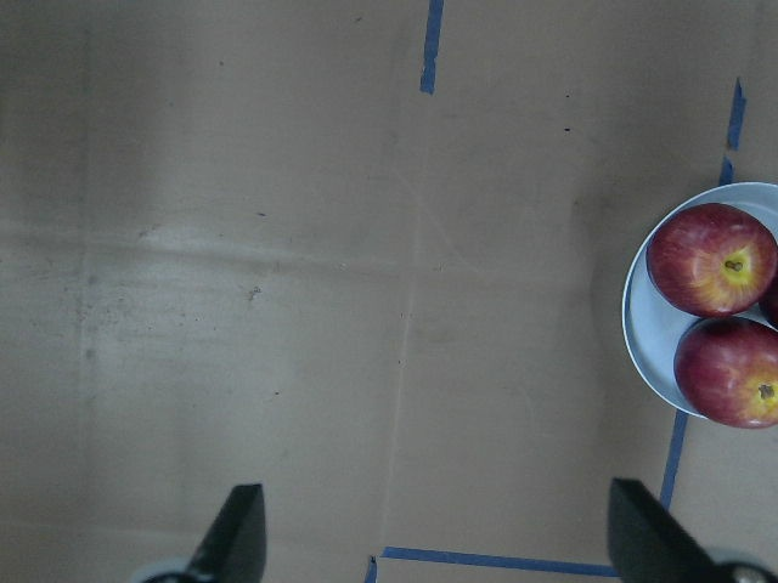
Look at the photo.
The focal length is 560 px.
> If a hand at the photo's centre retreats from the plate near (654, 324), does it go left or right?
Left
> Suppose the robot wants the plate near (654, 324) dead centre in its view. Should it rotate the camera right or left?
Right
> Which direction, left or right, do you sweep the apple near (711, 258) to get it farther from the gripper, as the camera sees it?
Right
